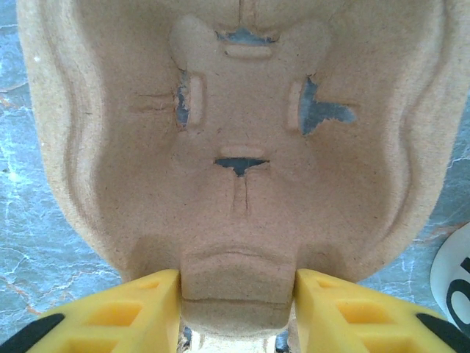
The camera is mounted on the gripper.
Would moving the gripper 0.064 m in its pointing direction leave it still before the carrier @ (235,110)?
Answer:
no
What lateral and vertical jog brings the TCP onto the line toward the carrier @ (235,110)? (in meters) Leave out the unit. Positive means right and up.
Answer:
-0.001, 0.046
